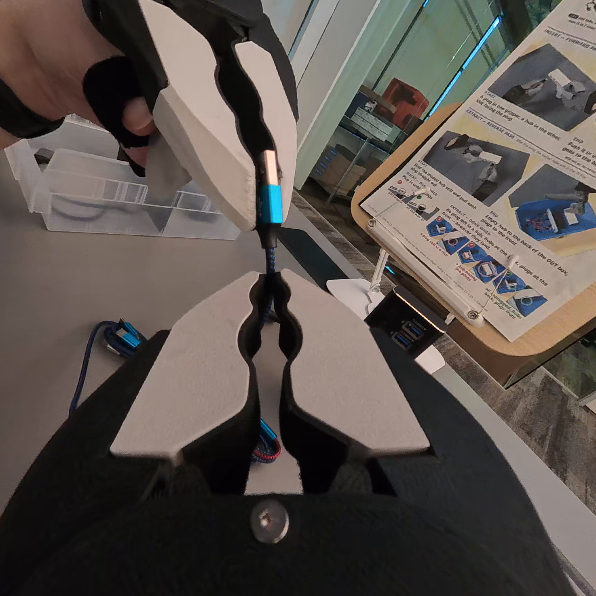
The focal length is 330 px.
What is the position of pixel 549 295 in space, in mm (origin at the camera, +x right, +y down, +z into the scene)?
(295, -3, 412)

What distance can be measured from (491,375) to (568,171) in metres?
2.561

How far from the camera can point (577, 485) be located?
2077mm

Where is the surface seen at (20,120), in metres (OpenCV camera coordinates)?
(-0.183, -0.117, 0.199)

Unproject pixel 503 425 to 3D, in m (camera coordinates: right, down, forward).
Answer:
(0.330, 0.208, 0.562)

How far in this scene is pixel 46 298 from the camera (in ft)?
0.908

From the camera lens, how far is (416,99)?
12.004 ft

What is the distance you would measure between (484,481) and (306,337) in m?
0.049

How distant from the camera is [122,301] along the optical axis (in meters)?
0.321

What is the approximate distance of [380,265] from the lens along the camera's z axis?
58.0cm

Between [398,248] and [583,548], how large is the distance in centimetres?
43.8

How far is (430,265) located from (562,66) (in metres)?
0.296

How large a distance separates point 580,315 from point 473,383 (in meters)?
2.221

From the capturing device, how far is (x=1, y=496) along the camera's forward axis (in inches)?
6.89

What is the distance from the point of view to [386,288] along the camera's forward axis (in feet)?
9.388

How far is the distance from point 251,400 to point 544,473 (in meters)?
0.628

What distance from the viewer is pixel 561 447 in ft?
7.771

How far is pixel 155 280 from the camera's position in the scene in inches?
14.54
